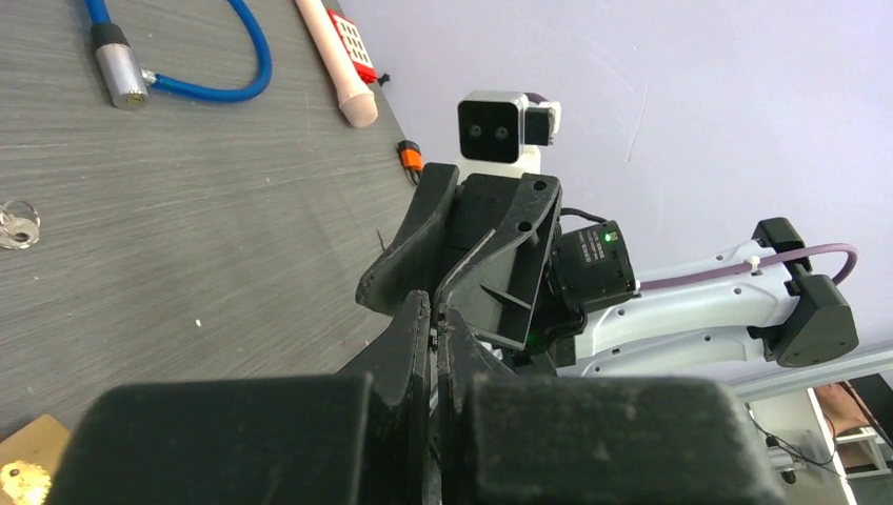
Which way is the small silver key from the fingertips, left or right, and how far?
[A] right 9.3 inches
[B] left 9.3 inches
B
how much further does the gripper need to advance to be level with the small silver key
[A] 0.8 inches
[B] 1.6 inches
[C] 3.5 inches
C
